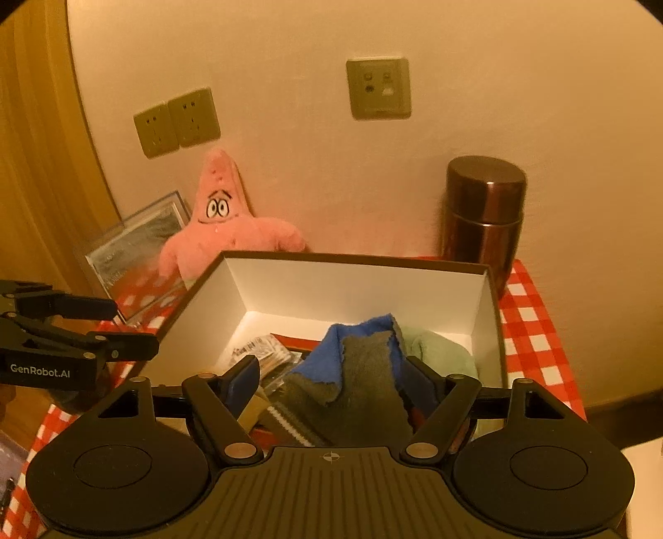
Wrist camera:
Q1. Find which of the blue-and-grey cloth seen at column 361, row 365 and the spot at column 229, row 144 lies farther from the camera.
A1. The spot at column 229, row 144.

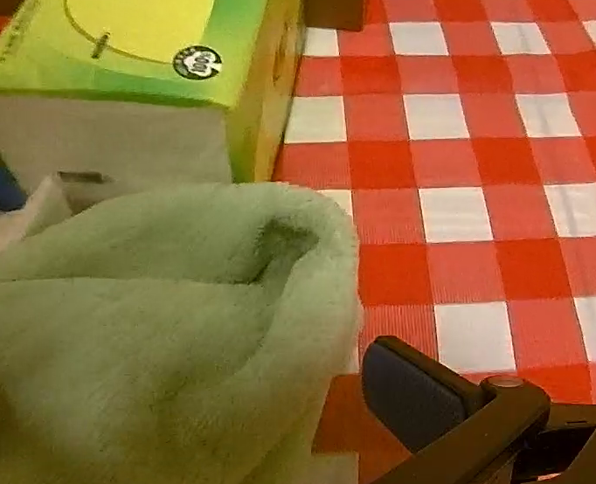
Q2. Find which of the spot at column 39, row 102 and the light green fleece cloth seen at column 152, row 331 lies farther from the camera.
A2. The spot at column 39, row 102.

